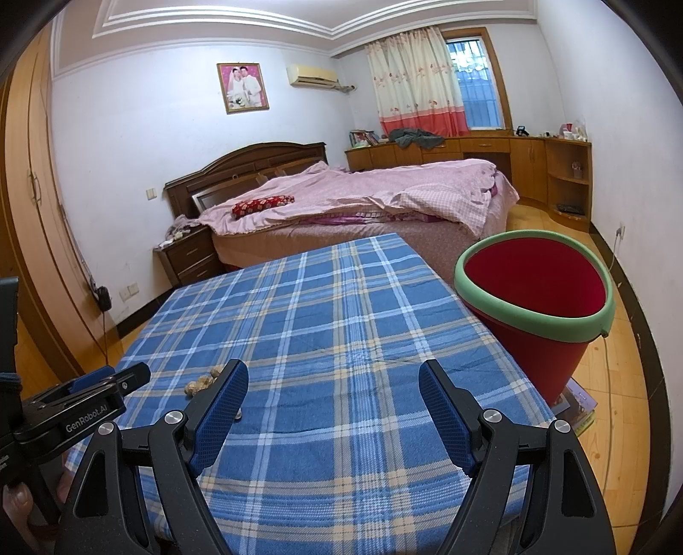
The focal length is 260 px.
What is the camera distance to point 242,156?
2266 mm

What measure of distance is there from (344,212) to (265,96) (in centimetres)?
233.6

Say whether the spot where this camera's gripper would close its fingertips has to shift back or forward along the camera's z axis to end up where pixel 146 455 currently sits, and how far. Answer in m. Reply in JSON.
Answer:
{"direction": "back", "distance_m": 0.075}

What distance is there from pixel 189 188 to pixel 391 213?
6.159 feet

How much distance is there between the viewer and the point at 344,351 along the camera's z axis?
0.276 m

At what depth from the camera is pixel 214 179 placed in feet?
6.903

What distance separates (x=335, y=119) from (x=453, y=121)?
1662 mm

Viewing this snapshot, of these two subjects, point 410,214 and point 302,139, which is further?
point 302,139

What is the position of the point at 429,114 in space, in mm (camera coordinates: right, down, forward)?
(1238, -2334, 2734)

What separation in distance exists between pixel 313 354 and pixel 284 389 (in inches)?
2.15

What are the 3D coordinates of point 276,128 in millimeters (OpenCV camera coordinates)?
(-668, -1874, 2549)

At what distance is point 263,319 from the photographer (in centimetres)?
37.2

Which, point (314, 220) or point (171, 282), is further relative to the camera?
point (171, 282)

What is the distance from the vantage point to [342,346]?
0.284 metres

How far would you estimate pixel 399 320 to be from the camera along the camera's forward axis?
0.300 metres

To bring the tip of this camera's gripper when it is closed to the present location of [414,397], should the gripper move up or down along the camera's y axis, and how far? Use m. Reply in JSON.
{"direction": "down", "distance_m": 0.052}

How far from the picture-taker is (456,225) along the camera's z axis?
2.668 ft

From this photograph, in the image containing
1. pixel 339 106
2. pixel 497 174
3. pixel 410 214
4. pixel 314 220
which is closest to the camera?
pixel 410 214

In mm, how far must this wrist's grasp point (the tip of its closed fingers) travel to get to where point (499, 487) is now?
97

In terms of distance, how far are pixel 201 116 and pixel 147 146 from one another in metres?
0.617

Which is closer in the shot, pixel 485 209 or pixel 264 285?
pixel 264 285

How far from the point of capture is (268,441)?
7.61 inches

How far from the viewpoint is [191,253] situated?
5.823ft

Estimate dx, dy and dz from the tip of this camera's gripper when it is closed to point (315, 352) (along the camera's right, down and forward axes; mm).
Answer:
(-23, 29, 156)

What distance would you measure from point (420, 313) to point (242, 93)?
2995mm

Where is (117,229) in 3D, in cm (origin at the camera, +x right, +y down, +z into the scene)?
(-173.3, -49.6, 152.2)

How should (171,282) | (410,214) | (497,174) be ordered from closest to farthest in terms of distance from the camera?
(410,214), (497,174), (171,282)
